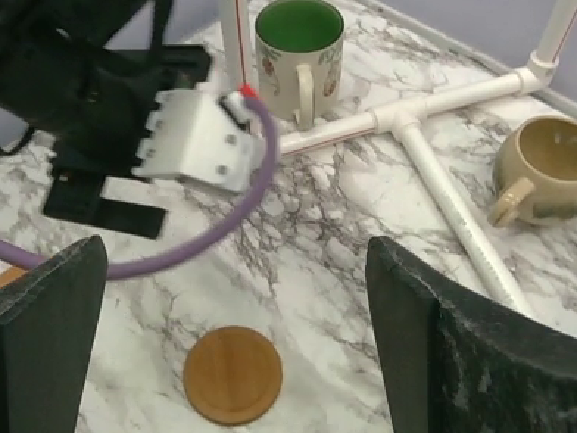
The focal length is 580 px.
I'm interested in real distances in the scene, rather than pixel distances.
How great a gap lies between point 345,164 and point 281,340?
0.226 m

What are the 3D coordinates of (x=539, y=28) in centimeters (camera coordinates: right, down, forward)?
(30.4, -22.8, 70.0)

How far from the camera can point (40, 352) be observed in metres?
0.105

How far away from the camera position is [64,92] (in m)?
0.316

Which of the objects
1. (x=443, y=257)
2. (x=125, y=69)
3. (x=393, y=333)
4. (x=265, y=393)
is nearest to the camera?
(x=393, y=333)

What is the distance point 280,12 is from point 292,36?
0.034 m

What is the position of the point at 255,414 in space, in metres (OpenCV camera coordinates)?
(-0.030, 0.172, 0.515)

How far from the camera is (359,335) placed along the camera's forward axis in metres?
0.561

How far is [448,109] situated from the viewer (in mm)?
703

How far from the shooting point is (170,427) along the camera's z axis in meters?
0.514

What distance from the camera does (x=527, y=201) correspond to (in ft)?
1.879

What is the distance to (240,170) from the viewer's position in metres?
0.350

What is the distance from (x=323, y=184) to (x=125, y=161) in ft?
1.056

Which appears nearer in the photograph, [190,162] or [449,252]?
[190,162]

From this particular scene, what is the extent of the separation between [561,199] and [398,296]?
0.503 metres

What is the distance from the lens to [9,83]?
29.2cm

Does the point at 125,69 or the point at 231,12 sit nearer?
the point at 125,69

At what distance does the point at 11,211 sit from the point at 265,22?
0.365m

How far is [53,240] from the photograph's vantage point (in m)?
0.619

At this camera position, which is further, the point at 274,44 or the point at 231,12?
the point at 274,44

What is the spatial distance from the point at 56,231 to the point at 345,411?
0.356 m

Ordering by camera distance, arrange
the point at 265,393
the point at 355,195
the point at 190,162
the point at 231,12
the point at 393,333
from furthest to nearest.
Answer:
the point at 355,195, the point at 265,393, the point at 231,12, the point at 190,162, the point at 393,333

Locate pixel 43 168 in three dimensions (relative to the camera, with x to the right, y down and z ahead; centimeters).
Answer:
(-29.5, -5.7, 67.5)
